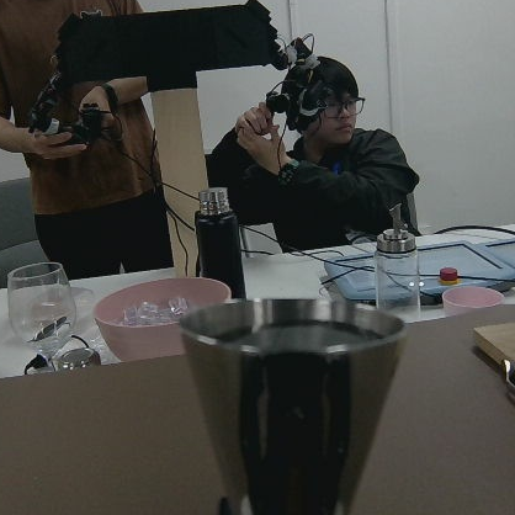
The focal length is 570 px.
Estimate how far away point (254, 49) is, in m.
1.173
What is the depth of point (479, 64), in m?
2.647
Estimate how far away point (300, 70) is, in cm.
124.5
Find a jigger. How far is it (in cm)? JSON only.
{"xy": [292, 373], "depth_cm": 15.6}
